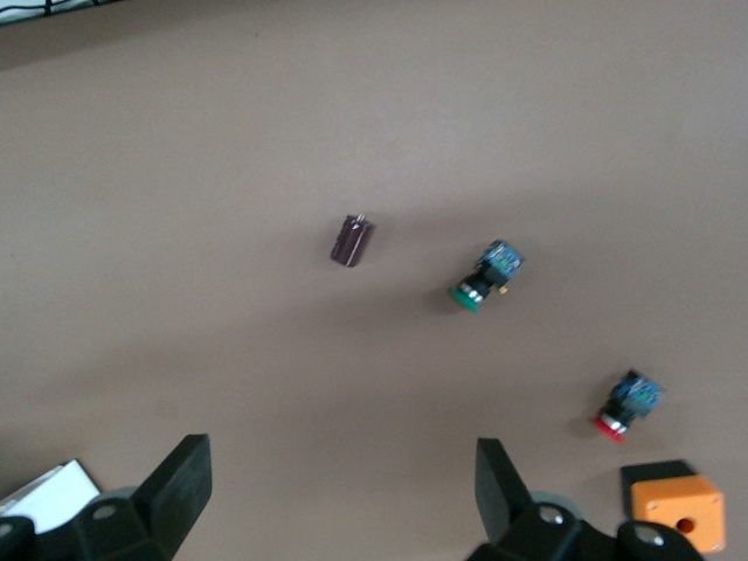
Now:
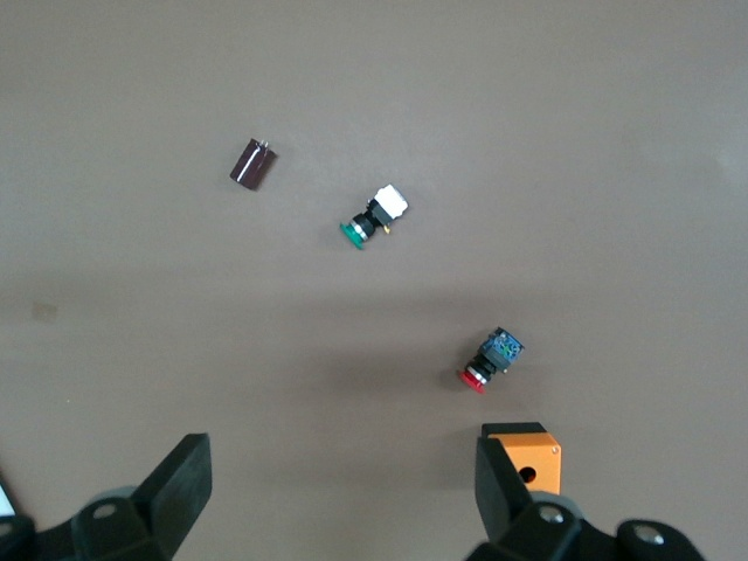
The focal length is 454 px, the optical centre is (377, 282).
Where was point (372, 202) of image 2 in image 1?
[482, 263]
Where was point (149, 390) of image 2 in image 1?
[278, 472]
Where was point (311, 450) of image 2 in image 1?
[445, 510]
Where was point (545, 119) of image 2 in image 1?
[665, 142]
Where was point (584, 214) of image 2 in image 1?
[719, 239]
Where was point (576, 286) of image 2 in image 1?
[715, 317]
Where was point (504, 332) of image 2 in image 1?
[640, 377]
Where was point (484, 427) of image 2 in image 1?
[623, 471]
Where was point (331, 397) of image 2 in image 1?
[459, 459]
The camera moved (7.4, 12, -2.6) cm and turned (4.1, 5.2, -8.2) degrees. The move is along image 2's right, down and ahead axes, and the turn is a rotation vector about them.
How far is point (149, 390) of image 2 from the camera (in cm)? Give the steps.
In image 1: (278, 472)
Lens distortion: small
With the camera's turn undone = (278, 472) rotated by (-4.1, -5.2, 8.2) degrees = (199, 497)
Disparity in y = 497 - 390 = 107 px
Pixels from centre = 497 - 282 = 215 px
Depth = (focal length * move down - pixels from centre * move ahead) / disparity = (454 * 12 - 215 * (-2.6)) / 107 = (5448 - (-559)) / 107 = 6007 / 107 = 56.1 cm
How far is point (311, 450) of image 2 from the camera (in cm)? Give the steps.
In image 1: (445, 510)
Lens distortion: small
With the camera's turn undone = (445, 510) rotated by (-4.1, -5.2, 8.2) degrees = (369, 555)
Disparity in y = 555 - 450 = 105 px
Pixels from centre = 555 - 282 = 273 px
Depth = (focal length * move down - pixels from centre * move ahead) / disparity = (454 * 12 - 273 * (-2.6)) / 105 = (5448 - (-709.8)) / 105 = 6157.8 / 105 = 58.6 cm
